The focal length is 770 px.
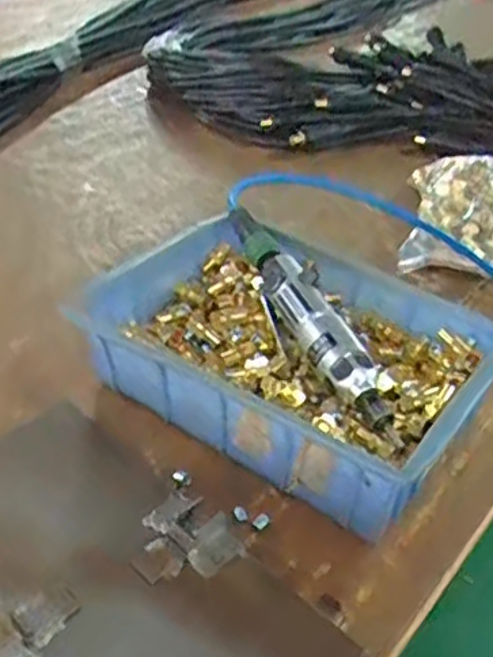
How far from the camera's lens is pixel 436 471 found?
0.603m

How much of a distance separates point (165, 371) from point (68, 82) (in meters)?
0.723

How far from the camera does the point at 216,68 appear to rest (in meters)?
1.077

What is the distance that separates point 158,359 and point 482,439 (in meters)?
0.281

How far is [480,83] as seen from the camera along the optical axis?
1059mm

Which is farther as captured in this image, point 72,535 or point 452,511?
point 452,511

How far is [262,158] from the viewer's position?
1.049 m

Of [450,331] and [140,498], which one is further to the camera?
[450,331]

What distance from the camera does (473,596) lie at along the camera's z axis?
141.0 cm

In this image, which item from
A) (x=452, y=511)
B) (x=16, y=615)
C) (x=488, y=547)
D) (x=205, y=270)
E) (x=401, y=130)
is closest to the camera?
(x=16, y=615)

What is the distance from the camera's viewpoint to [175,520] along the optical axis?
0.504 meters

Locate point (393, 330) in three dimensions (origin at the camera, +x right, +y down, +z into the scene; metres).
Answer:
(0.123, 0.002, 0.639)

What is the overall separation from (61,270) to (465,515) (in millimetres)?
452

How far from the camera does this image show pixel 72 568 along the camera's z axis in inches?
19.10

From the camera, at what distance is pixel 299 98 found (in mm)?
1041

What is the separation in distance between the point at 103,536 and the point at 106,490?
1.56 inches

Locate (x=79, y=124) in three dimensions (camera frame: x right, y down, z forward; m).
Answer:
(-0.220, -0.270, 1.042)

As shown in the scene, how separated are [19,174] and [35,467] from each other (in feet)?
1.574

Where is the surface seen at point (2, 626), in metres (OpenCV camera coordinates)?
(-0.142, 0.173, 0.448)

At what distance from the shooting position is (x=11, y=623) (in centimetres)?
45.1

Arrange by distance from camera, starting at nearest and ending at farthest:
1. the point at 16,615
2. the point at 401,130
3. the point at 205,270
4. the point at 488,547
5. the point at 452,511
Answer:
the point at 16,615
the point at 452,511
the point at 205,270
the point at 401,130
the point at 488,547

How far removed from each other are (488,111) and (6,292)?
2.287 ft

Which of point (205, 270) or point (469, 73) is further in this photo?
point (469, 73)
